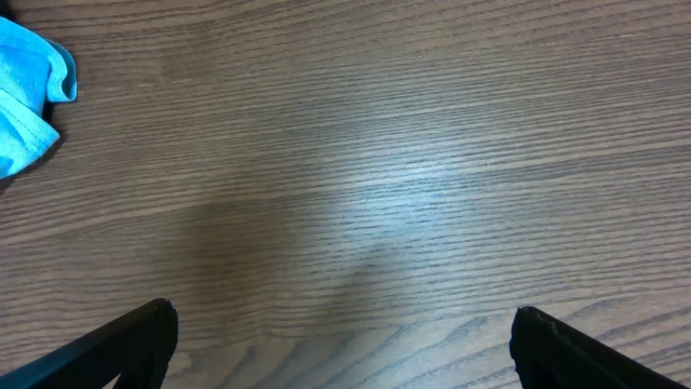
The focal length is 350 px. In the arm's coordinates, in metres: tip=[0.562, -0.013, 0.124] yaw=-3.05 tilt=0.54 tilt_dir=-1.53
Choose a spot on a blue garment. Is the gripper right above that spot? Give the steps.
Blue garment: pixel (26, 97)
Where the gripper would land: (339, 266)
Offset right in the image ≈ -0.182 m
Offset up in the image ≈ 0.097 m
Image right, in the arm's axes = (cos(yaw), sin(yaw)) = (cos(-3.05), sin(-3.05)) = (-0.996, -0.091)
Image up, in the arm's axes = (-sin(yaw), cos(yaw)) = (0.091, -0.996)
Move = offset right × image right + offset up × image up = -0.182 × (-0.996, -0.091) + 0.097 × (0.091, -0.996) = (0.190, -0.080) m
Target = tip + move = (0.562, -0.013) + (0.190, -0.080) = (0.752, -0.093) m
Distance to move = √(0.190² + (-0.080)²) = 0.206 m
Lined up (within 0.02 m)? 0.206 ≥ 0.02, so no
